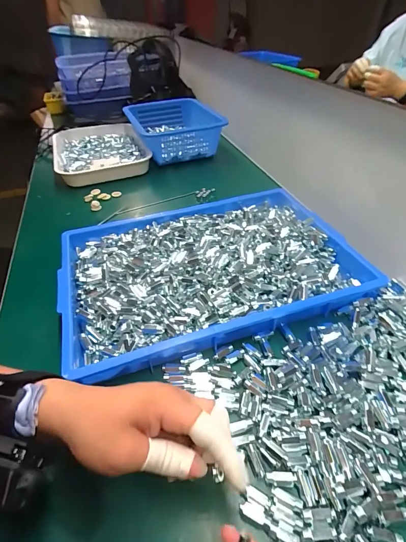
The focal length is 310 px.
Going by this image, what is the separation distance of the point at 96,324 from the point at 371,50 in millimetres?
1539

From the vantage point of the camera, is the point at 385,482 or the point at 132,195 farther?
the point at 132,195

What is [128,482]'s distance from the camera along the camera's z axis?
0.955 ft

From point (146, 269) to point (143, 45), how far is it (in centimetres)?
100.8

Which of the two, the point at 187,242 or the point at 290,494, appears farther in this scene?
the point at 187,242

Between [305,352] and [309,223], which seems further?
[309,223]

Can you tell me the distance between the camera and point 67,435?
22.9cm

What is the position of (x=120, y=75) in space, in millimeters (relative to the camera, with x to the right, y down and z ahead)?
(-284, -671, 1054)

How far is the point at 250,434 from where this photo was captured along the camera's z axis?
0.308 metres

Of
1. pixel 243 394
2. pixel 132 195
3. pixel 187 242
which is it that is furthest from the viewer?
pixel 132 195

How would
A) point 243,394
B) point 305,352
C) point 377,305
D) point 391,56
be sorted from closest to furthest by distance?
point 243,394 < point 305,352 < point 377,305 < point 391,56

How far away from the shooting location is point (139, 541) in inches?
10.24

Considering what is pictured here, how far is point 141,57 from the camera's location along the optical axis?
3.484 feet

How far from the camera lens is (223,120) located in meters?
0.773

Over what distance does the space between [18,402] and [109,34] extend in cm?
135.0

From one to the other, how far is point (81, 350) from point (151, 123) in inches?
31.86

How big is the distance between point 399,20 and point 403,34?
6.2 cm

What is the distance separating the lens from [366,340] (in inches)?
15.15

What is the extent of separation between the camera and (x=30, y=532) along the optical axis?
0.862ft

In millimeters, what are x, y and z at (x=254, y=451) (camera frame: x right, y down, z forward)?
(50, 173, 294)

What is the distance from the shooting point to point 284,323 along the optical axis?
41.0 cm

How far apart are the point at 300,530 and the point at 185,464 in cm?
11.8

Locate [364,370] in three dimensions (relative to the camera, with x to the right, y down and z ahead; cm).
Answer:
(18.4, 11.3, 35.0)
